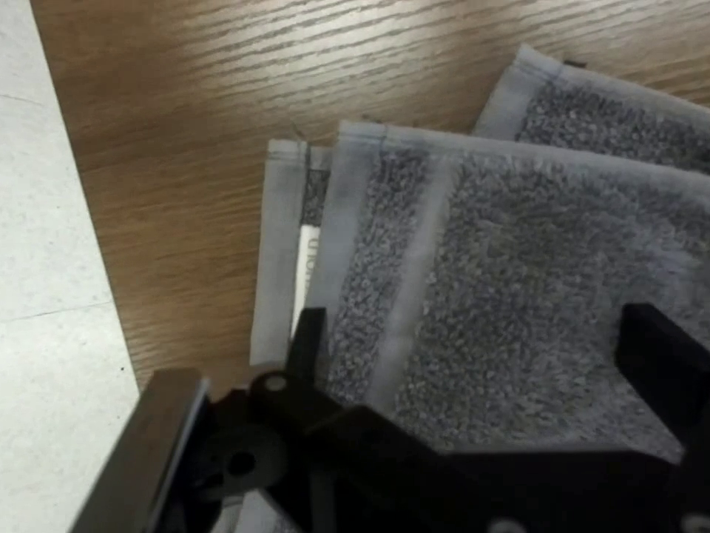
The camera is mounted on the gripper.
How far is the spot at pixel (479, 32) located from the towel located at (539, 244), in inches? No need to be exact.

approximately 3 inches

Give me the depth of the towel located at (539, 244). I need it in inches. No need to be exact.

approximately 7 inches

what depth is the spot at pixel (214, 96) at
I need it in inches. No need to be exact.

approximately 8 inches

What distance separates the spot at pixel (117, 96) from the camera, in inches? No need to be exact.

approximately 8 inches

